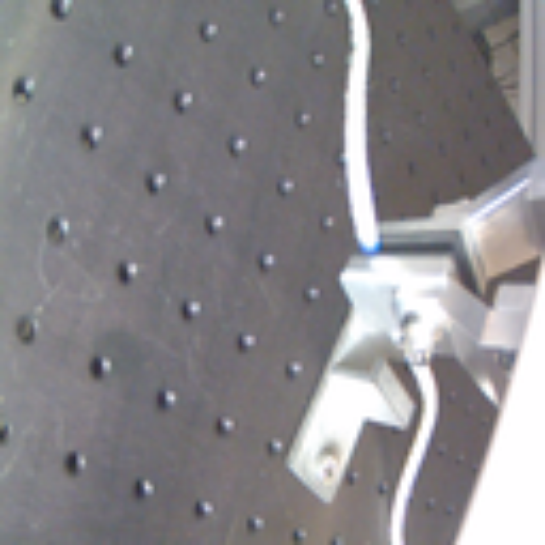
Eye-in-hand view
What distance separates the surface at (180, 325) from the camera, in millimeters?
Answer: It's 153 mm away.
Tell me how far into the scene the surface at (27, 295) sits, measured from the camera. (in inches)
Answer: Looks like 4.8 in.
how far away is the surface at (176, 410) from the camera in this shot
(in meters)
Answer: It's 0.151 m away.
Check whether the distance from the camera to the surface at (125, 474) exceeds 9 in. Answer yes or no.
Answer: no
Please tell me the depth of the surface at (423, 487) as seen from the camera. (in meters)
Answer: The surface at (423, 487) sits about 0.238 m away.
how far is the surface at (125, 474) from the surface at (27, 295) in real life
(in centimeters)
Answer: roughly 5.4 cm
